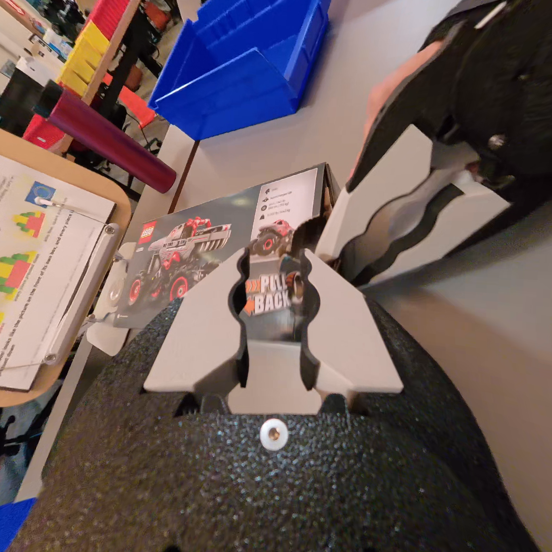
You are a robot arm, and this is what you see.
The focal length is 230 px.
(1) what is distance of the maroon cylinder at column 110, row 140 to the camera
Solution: 410 mm
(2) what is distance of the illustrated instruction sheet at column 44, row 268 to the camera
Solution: 319 mm
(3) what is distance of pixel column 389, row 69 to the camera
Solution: 288 mm
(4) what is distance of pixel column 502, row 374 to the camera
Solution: 160 mm
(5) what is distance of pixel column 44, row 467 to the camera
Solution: 433 mm
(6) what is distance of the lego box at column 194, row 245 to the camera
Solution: 236 mm
